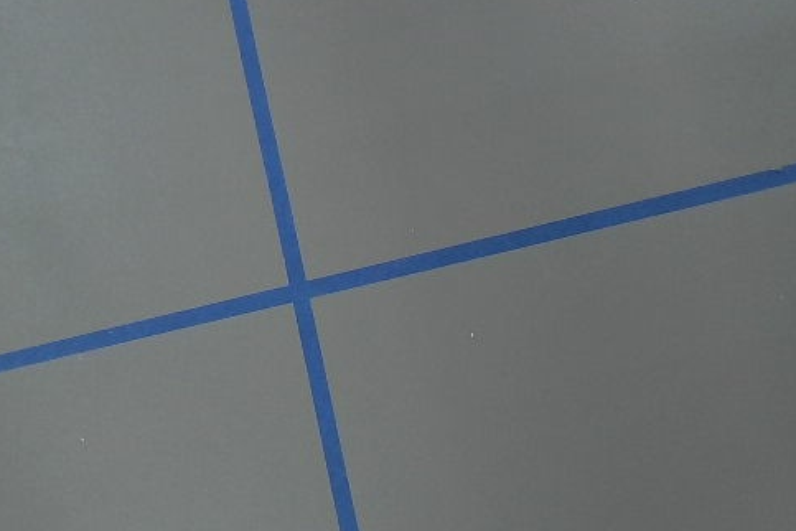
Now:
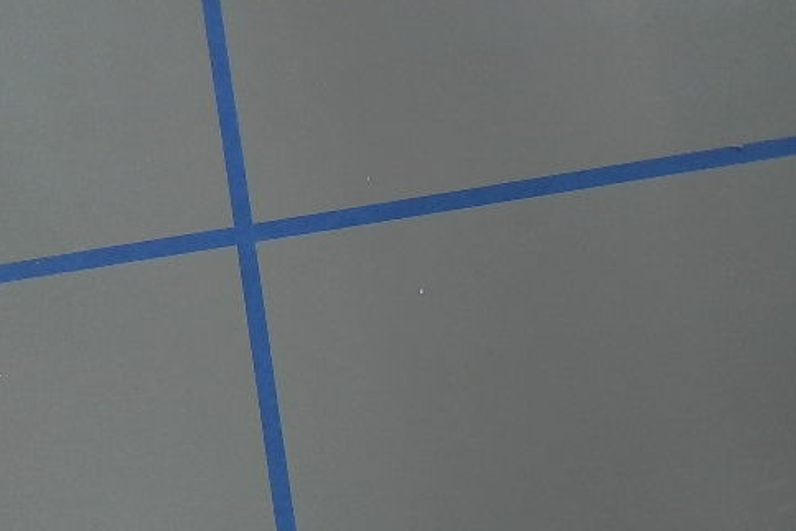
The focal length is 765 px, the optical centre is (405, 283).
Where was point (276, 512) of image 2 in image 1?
out of view
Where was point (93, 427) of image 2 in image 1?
[170, 484]
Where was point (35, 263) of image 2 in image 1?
[108, 332]
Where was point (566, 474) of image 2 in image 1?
[628, 506]
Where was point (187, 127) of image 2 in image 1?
[239, 195]
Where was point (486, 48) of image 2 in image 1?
[518, 95]
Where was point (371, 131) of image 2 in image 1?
[412, 183]
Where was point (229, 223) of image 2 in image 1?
[284, 282]
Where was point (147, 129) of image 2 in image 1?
[203, 199]
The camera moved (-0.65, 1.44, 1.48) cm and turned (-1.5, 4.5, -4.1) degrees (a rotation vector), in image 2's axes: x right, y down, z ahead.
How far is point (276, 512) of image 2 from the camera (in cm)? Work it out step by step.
Same point in image 1: out of view, so can't triangulate
Depth ≈ 40.2 cm
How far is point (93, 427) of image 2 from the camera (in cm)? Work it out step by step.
Same point in image 1: (170, 484)
Lens distortion: small
Without the rotation = (170, 484) rotated by (1.5, -4.5, 4.1) degrees = (91, 448)
Disparity in y = 448 - 427 = 21 px
Pixels from centre = 448 - 283 = 165 px
Depth = (focal length × move down - pixels from centre × move ahead) / disparity = (765 × 1.44 - 165 × 1.48) / 21 = (1101.6 - 244.2) / 21 = 857.4 / 21 = 40.8 cm
